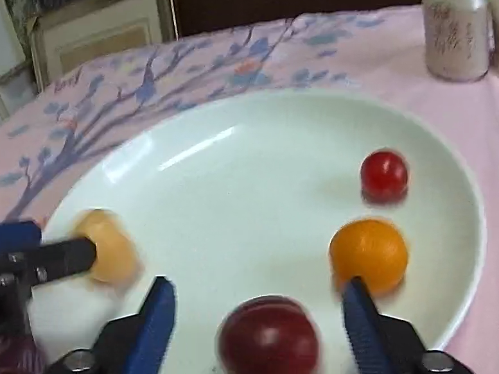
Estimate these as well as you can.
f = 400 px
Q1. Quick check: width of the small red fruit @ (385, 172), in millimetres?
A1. 28 millimetres

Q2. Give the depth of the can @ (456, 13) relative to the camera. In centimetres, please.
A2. 29.2 centimetres

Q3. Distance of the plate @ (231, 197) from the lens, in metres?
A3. 0.265 metres

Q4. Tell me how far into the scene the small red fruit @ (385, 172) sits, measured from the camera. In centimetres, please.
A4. 21.6 centimetres

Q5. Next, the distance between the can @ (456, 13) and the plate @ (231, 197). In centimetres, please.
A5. 24.9 centimetres

